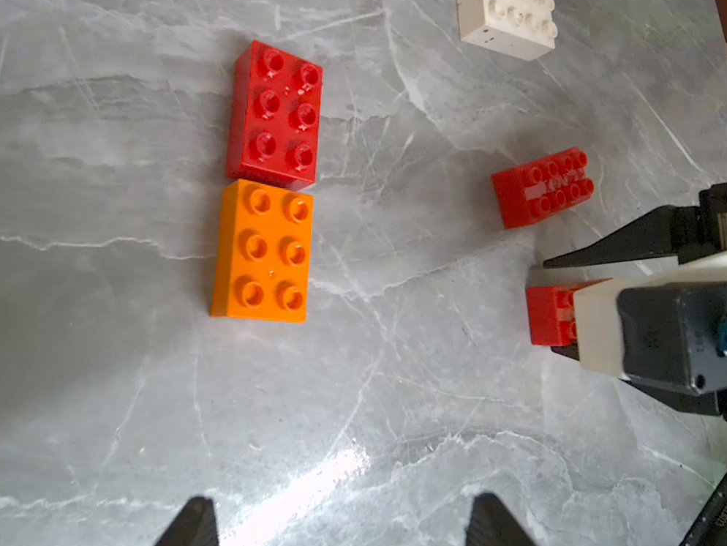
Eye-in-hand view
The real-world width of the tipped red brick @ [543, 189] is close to 30mm.
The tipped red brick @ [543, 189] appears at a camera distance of 287mm.
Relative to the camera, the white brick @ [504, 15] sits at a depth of 275mm.
